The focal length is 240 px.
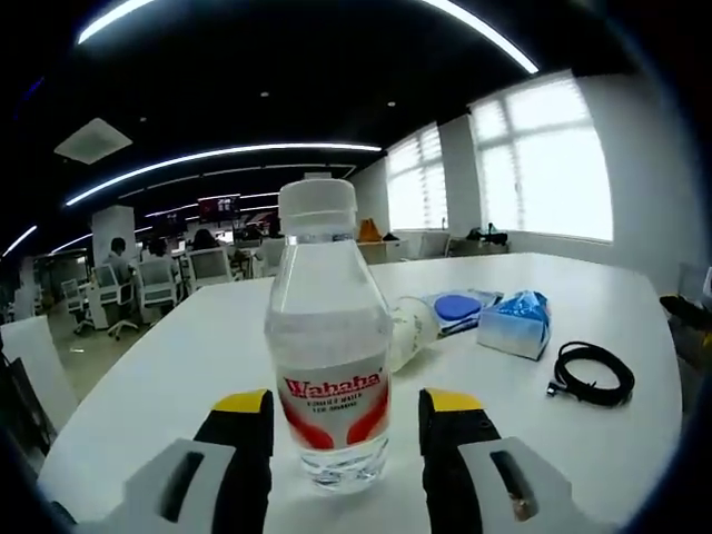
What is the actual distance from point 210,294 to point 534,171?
291.5 centimetres

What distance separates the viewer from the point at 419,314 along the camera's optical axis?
27.2cm

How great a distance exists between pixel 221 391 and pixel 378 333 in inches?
9.24

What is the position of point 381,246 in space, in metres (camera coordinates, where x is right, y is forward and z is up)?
(0.428, 3.343, 0.512)

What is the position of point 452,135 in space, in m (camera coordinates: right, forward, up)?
(1.464, 2.691, 2.129)

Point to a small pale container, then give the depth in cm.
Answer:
(413,329), 25.3 cm

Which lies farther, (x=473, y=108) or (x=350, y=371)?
(x=473, y=108)

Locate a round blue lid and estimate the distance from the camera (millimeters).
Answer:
[455, 307], 406 millimeters

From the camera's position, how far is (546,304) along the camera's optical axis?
11.68 inches

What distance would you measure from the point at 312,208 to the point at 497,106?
334.1 cm

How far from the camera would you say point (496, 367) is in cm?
23.3

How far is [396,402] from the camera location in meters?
0.206

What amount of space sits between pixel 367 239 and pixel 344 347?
352.0cm

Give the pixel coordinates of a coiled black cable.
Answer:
(594, 373)

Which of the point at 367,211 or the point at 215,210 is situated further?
the point at 367,211

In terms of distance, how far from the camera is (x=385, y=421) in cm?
9.7

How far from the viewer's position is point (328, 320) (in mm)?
80

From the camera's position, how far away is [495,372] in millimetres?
225

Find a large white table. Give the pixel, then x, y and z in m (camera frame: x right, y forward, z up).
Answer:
[166,378], at (-0.251, 0.226, -0.131)

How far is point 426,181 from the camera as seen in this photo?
3.469 meters

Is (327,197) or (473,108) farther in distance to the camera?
(473,108)
